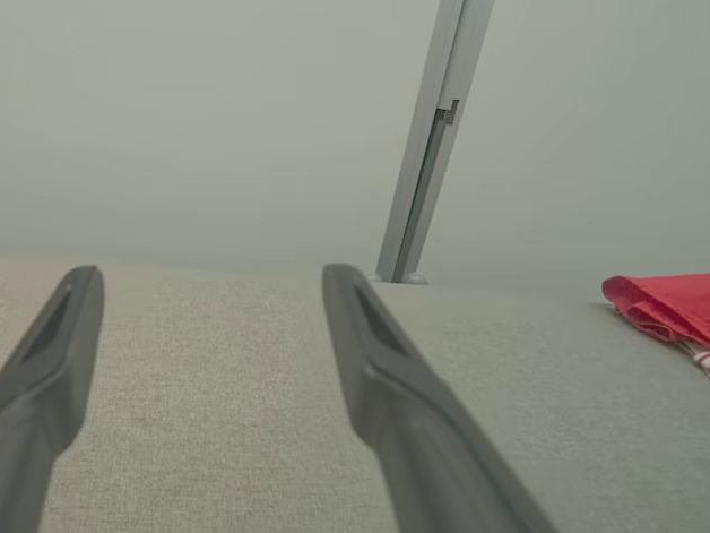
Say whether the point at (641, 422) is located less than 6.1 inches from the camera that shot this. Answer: no
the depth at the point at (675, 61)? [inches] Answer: 32.2
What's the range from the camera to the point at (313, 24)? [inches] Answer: 26.1
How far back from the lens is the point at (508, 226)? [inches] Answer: 34.0
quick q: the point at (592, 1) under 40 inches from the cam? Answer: yes
